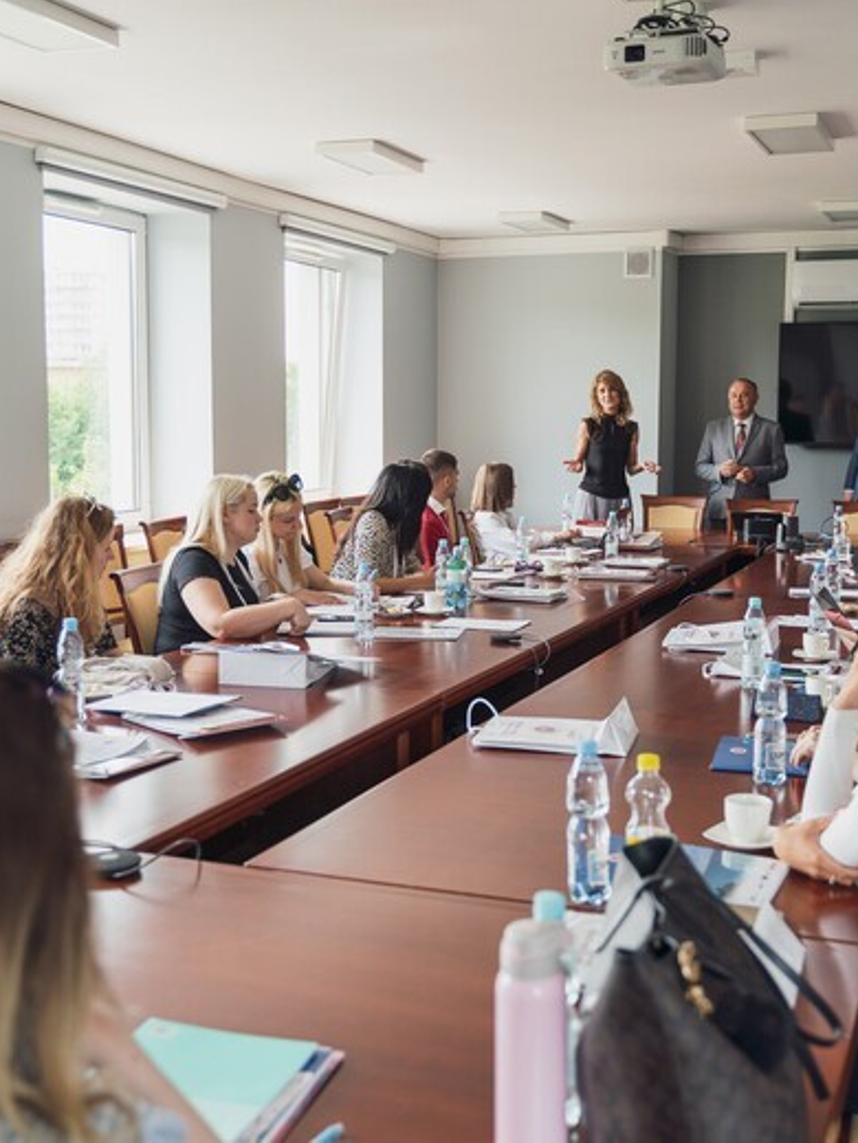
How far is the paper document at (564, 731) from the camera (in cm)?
269.7
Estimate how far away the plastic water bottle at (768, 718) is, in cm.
240.0
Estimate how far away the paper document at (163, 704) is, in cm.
290.8
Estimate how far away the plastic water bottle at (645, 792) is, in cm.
204.3
